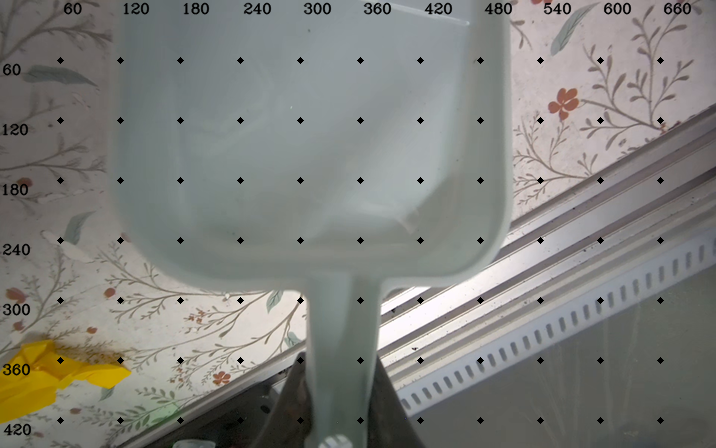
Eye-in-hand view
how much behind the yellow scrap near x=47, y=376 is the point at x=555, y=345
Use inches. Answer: 2.3
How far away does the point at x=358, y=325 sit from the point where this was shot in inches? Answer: 2.9
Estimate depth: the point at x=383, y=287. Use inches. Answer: 3.0
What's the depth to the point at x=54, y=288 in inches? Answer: 6.8
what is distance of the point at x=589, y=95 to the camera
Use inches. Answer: 6.3
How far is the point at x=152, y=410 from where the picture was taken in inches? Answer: 8.6
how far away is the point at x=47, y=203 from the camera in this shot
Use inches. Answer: 6.1
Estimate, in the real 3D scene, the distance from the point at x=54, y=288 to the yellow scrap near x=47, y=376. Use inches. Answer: 2.3
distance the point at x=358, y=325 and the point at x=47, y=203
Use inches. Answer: 8.1
